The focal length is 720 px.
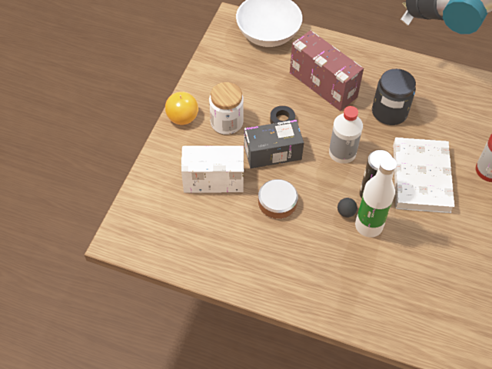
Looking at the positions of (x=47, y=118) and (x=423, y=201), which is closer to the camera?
(x=423, y=201)

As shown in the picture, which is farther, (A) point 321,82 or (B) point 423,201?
(A) point 321,82

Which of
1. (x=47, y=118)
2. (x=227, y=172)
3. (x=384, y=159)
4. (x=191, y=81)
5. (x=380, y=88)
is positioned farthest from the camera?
(x=47, y=118)

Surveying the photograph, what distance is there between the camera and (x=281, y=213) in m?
1.519

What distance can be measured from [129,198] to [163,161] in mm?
120

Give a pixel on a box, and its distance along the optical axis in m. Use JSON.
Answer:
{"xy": [325, 70], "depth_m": 1.652}

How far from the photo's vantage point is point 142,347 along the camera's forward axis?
6.632 ft

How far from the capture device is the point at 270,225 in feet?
5.032

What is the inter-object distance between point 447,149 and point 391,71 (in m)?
0.217

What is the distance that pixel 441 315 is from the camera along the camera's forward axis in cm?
142.5

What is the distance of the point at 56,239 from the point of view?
2.209 metres

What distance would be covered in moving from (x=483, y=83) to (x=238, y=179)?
26.97 inches

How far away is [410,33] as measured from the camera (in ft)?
8.903

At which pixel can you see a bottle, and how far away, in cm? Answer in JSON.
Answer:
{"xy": [346, 136], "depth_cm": 154.2}

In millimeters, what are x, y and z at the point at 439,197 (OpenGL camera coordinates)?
(417, -27, -1546)

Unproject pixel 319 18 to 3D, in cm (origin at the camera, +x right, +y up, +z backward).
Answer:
(28.2, 64.0, -275.3)

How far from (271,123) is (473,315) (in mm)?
617

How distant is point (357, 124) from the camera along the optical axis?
5.038ft

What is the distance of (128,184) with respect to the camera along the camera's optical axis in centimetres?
158.7
